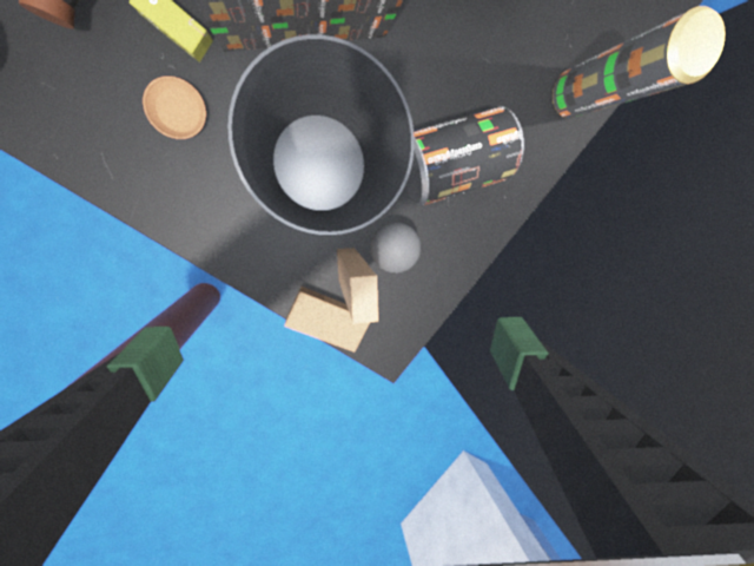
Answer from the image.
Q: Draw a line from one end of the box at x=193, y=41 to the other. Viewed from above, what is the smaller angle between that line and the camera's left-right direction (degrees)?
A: Approx. 38 degrees
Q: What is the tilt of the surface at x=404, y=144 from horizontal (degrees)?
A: Approx. 88 degrees
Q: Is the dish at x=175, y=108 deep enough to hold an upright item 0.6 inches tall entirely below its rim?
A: No
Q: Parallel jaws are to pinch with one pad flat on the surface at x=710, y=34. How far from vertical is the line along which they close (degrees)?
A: Approx. 0 degrees
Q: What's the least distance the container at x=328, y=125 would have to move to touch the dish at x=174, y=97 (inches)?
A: Approx. 2.6 inches
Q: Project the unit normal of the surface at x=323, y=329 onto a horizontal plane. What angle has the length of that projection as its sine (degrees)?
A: Approx. 0 degrees
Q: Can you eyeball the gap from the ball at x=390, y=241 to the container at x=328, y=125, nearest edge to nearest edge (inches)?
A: Approx. 1.6 inches
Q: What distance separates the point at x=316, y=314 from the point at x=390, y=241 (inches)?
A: Approx. 4.7 inches
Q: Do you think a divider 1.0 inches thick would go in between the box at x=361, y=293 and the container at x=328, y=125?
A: Yes
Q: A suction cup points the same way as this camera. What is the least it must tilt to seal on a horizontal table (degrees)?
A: Approx. 20 degrees
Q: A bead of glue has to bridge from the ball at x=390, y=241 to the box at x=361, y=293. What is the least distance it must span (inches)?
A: Approx. 0.6 inches
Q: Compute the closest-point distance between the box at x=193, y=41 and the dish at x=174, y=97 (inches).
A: Approx. 0.9 inches
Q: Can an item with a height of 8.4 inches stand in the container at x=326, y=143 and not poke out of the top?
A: No
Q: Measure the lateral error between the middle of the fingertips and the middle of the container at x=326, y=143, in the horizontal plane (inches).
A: Approx. 3.1 inches
